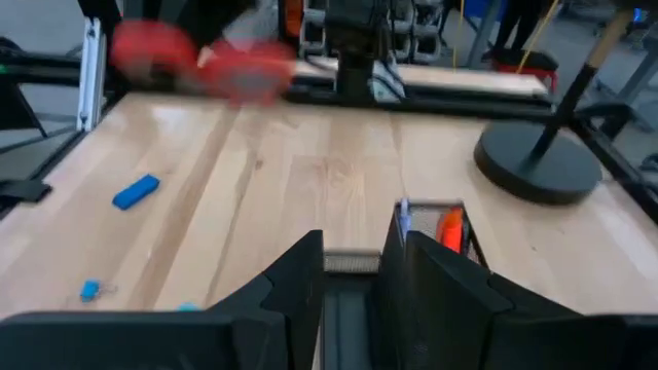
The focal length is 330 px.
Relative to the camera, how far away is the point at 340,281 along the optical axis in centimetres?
30.5

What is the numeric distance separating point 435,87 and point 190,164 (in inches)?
16.04

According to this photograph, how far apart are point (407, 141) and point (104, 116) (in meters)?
0.437

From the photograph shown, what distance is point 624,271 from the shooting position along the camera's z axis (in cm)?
33.8

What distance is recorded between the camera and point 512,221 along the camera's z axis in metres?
0.379

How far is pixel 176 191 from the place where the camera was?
0.376 meters

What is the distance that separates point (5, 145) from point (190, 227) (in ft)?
5.987

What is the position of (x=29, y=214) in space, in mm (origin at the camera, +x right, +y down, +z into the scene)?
(-309, 29, 338)

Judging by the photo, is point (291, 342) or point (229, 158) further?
point (229, 158)

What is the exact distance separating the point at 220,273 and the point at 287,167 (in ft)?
0.534

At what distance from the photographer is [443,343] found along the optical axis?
0.254 feet

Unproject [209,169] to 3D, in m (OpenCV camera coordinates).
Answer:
(-0.149, -0.021, 0.407)

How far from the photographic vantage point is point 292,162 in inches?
16.79

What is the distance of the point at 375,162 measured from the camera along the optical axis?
0.438m

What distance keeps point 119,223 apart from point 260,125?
222mm

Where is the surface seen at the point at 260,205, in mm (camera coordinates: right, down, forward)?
(-78, 21, 371)

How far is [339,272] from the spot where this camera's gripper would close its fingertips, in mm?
211

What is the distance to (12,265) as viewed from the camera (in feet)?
0.973

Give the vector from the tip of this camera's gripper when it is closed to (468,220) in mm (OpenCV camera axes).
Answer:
(87, 6, 127)

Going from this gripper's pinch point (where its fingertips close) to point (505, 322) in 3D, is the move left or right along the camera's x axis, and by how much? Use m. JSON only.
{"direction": "right", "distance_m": 0.019}

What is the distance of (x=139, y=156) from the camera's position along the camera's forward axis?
0.414 m

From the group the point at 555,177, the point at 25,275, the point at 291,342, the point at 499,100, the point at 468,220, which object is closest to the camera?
the point at 291,342

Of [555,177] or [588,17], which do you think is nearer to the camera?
[555,177]

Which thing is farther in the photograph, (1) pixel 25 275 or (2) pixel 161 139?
(2) pixel 161 139

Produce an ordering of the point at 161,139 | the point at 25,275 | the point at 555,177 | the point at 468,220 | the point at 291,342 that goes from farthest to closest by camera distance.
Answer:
the point at 161,139 → the point at 555,177 → the point at 25,275 → the point at 468,220 → the point at 291,342

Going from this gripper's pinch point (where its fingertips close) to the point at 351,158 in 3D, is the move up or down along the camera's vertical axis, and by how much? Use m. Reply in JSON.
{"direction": "up", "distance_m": 0.055}

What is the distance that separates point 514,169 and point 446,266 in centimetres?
38.8
